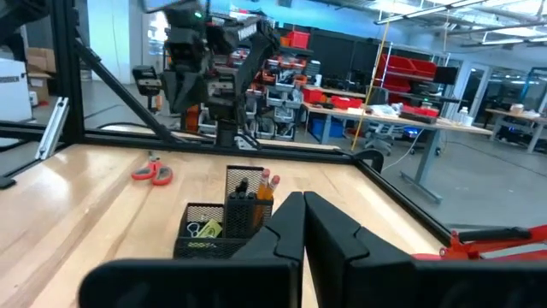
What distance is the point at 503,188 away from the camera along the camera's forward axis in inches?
120.57

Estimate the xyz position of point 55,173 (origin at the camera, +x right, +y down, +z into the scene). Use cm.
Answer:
(-39.2, 3.4, 49.0)

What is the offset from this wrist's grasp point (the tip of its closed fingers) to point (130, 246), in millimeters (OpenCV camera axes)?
(-191, 97, 235)

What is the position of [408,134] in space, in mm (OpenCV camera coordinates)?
(1918, -279, 3937)

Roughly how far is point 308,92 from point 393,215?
1926 mm

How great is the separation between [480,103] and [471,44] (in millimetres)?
996

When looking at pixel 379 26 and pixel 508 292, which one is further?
pixel 379 26

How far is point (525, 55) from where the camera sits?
4367 mm

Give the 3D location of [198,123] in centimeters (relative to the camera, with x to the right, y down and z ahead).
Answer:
(-61.5, -24.9, 224.5)

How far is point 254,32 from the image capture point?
735 mm

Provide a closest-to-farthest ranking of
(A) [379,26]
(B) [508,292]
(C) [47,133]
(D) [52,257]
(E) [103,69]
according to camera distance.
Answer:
1. (B) [508,292]
2. (D) [52,257]
3. (C) [47,133]
4. (E) [103,69]
5. (A) [379,26]

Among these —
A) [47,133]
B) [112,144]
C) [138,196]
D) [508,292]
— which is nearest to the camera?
[508,292]

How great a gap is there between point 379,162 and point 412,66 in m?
3.529

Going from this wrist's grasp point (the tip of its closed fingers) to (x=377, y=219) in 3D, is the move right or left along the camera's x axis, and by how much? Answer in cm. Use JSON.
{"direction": "right", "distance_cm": 17.4}

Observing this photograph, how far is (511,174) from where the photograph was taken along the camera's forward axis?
3.628 metres

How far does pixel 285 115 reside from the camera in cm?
217.7

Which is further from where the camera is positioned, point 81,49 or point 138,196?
point 81,49

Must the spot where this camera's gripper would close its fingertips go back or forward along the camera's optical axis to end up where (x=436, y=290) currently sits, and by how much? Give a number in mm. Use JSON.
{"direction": "back", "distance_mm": 74}

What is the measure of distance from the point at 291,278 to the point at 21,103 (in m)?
3.222

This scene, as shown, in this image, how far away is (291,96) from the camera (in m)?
2.140

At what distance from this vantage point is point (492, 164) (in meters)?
3.956

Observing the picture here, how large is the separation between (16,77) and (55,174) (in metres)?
2.647

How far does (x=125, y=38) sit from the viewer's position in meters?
4.132

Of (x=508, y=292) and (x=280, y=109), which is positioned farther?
(x=280, y=109)

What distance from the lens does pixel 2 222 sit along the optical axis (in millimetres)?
353

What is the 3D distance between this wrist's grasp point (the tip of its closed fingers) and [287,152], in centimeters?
62.7

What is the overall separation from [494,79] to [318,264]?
586.5 cm
